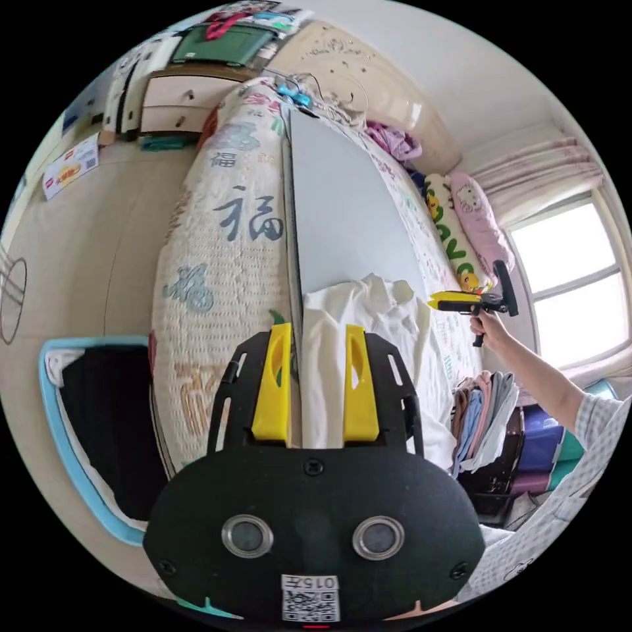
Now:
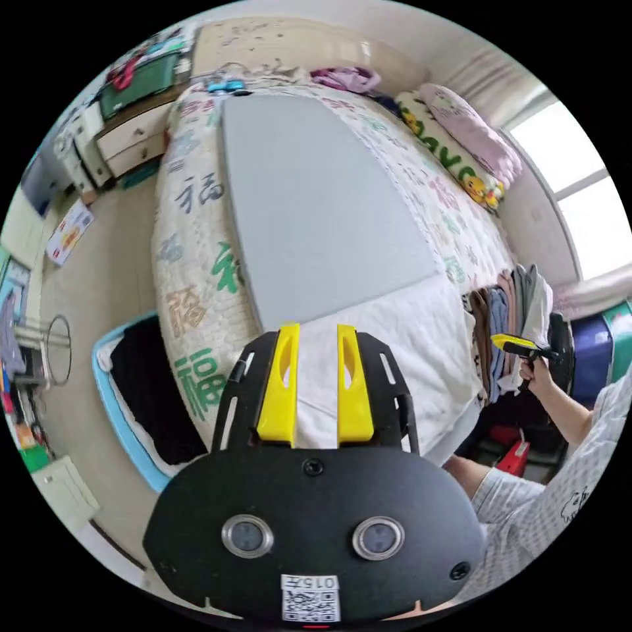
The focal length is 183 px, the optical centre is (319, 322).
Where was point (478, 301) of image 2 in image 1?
[461, 399]
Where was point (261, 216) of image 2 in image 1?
[327, 294]
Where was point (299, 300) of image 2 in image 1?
hidden
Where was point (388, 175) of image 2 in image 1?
[419, 268]
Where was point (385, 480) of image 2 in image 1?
on the gripper
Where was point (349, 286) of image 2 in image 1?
hidden
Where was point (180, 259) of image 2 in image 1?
[208, 313]
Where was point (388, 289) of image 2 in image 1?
hidden
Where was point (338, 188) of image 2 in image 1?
[390, 278]
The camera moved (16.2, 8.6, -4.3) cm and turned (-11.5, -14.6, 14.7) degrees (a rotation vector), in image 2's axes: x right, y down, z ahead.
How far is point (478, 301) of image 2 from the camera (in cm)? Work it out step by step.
Same point in image 1: (461, 399)
Lens distortion: too large to triangulate
Depth ~ 39.6 cm
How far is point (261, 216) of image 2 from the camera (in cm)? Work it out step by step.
Same point in image 1: (327, 294)
Lens distortion: too large to triangulate
Depth ~ 28.5 cm
